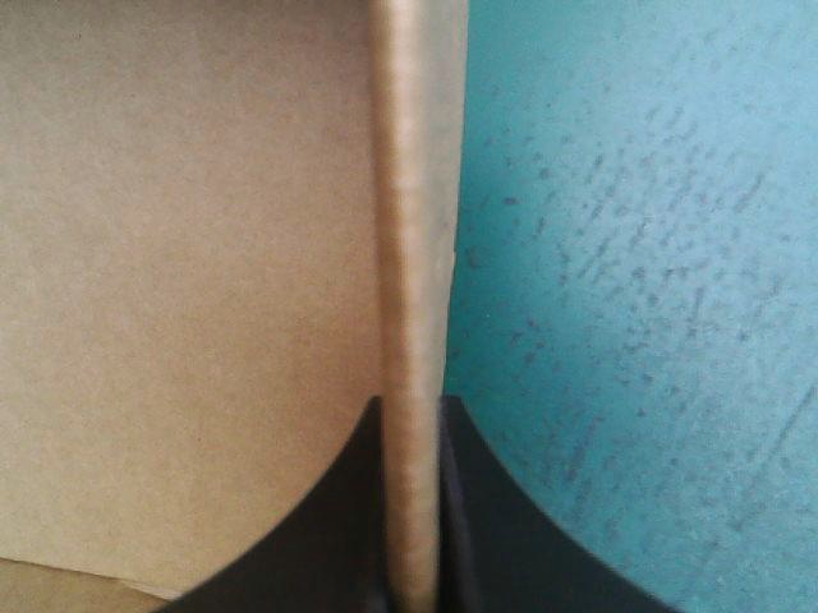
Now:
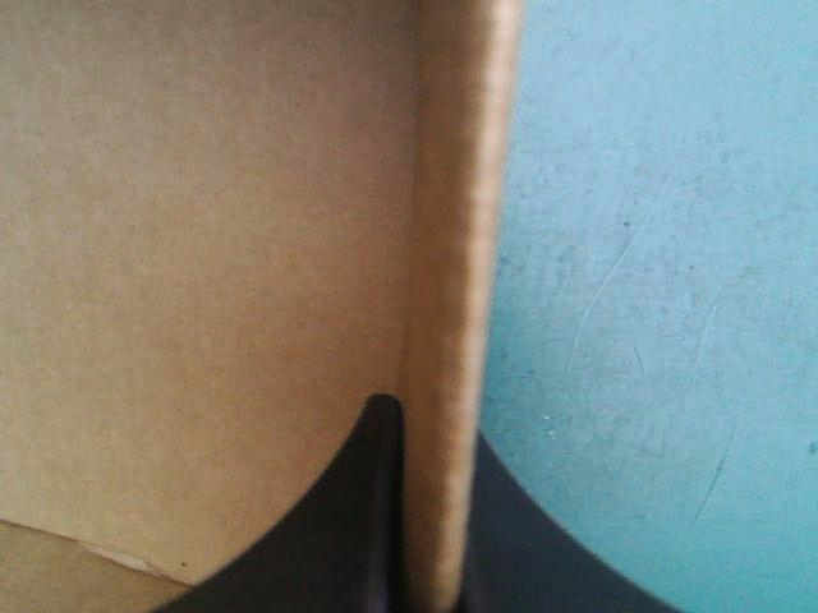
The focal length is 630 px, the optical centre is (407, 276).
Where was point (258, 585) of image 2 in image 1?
on the gripper
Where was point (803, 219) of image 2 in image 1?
out of view
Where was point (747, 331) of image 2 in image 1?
out of view
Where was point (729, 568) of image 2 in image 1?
out of view
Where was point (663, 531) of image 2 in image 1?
out of view
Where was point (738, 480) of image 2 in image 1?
out of view
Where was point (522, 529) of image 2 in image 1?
on the gripper
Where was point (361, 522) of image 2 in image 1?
on the gripper
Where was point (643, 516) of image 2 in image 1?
out of view
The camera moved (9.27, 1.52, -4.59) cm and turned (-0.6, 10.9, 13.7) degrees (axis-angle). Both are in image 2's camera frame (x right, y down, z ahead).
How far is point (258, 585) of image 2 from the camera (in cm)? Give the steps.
Same point in image 1: it moves with the camera, so can't triangulate
Depth by eye ≈ 6.3 cm
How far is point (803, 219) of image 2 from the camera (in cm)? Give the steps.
Same point in image 1: out of view, so can't triangulate
Depth by eye ≈ 26.5 cm
